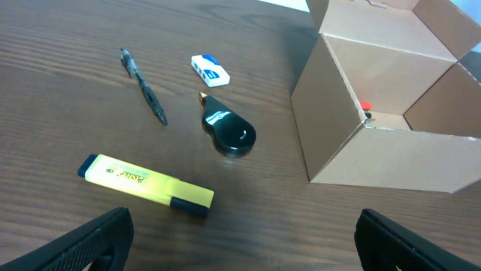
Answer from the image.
Which way, and how far, should the hand shift sideways to be centered on the eraser @ (211, 71)? Answer in cm. Format: JSON Positive means left. -> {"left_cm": 4}
What is the current distance between the fingertips and the pen @ (128, 61)? Answer in cm. Format: JSON -> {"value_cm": 29}
Is the eraser @ (211, 71) still farther away than 20 cm along the line the tool tip is pointing? Format: JSON -> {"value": true}
How far must the end effector move forward until its tips are level with the highlighter @ (104, 170)? Answer in cm. Format: JSON -> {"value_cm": 10}
left/right distance from the fingertips to the highlighter @ (104, 170)
Answer in cm. Format: JSON Positive means left. -> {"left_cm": 12}
